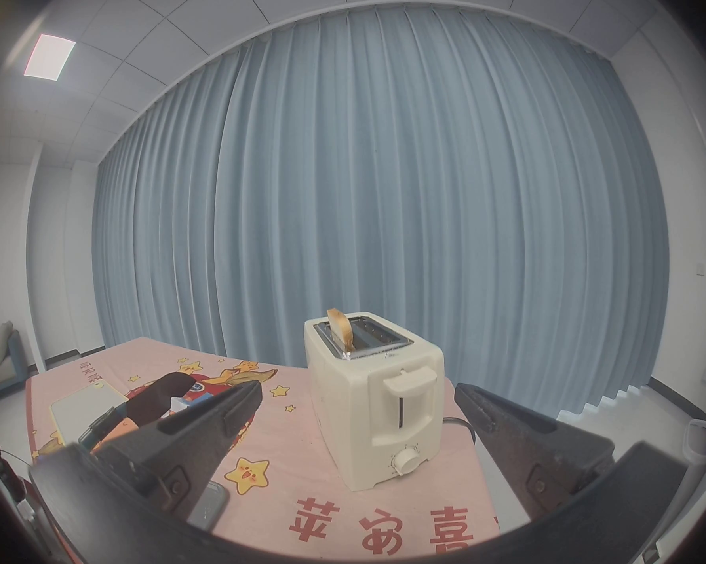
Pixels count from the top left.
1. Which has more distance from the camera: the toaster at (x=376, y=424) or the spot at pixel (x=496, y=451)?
the toaster at (x=376, y=424)
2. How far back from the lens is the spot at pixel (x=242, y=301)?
104.6 centimeters
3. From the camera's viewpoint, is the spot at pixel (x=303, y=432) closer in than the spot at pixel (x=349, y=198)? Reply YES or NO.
YES
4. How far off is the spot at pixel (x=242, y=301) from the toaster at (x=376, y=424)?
107.4 centimeters
